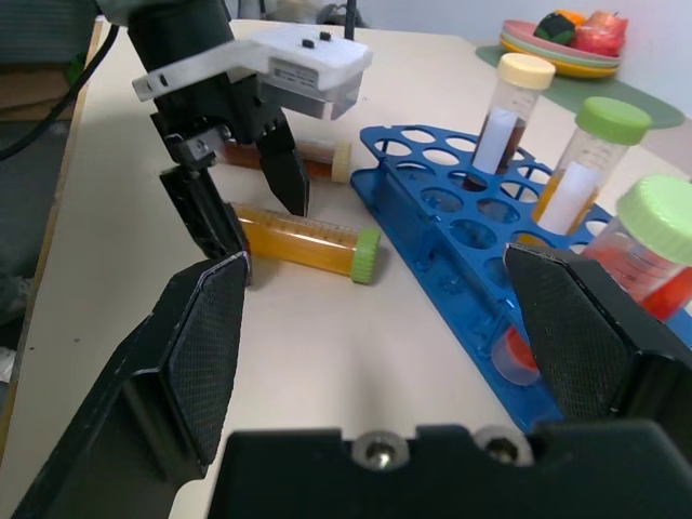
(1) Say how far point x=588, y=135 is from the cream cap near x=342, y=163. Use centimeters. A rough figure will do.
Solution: 17 centimeters.
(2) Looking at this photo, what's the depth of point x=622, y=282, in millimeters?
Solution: 158 millimeters.
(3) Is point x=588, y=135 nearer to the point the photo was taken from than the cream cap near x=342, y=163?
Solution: Yes.
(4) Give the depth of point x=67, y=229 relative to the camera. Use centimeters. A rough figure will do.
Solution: 26 centimeters.
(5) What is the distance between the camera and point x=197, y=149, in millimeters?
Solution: 199 millimeters.
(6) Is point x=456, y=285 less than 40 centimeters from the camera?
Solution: Yes.
